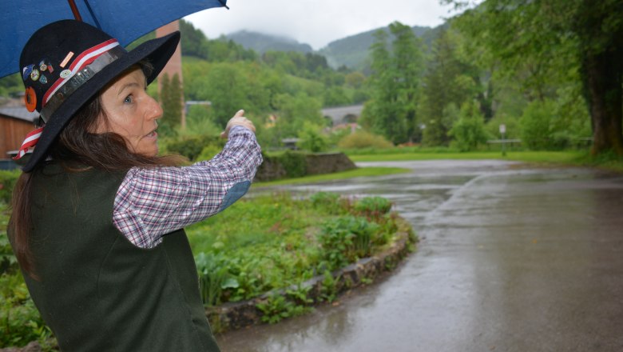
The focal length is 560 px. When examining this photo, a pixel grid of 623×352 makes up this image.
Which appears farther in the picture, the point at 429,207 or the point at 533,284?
the point at 429,207

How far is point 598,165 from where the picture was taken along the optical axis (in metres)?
22.6

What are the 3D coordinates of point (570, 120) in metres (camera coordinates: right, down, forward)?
(13.47, -2.88, 29.03)

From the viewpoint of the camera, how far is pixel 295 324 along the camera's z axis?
502 centimetres

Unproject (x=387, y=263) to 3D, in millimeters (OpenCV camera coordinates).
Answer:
(940, 1078, 6887)

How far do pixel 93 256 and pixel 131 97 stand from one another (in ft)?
1.64

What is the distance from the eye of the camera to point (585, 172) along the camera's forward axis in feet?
64.7

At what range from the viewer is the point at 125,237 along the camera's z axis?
4.69ft

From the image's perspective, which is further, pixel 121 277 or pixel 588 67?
pixel 588 67

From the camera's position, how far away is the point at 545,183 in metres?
16.6

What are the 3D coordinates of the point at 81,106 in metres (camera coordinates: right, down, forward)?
(-0.60, -0.18, 1.47)

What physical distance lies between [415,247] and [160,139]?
86.8ft

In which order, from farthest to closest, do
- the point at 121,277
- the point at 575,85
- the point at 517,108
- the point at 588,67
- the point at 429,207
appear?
the point at 517,108, the point at 575,85, the point at 588,67, the point at 429,207, the point at 121,277

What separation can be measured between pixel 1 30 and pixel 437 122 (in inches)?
2453

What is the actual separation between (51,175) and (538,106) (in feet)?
153

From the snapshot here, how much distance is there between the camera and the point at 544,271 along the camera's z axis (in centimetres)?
626

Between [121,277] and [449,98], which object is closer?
[121,277]

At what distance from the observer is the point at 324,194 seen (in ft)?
38.8

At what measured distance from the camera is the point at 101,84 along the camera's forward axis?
4.84ft

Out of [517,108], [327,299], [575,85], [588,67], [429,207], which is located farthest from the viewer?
[517,108]

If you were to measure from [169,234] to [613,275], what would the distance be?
5629 millimetres

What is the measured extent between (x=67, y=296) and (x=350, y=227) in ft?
17.9

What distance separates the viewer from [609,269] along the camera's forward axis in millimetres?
6176
